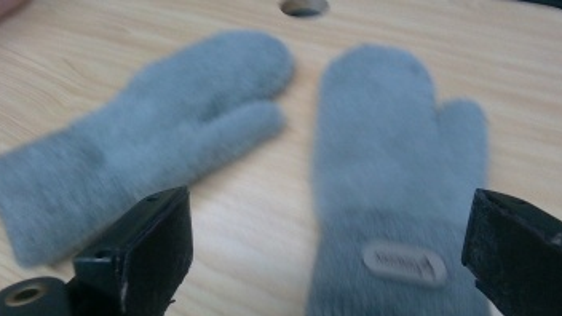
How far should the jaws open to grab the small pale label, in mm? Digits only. 16
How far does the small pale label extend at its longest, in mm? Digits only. 38
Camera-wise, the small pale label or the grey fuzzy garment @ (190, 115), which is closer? small pale label
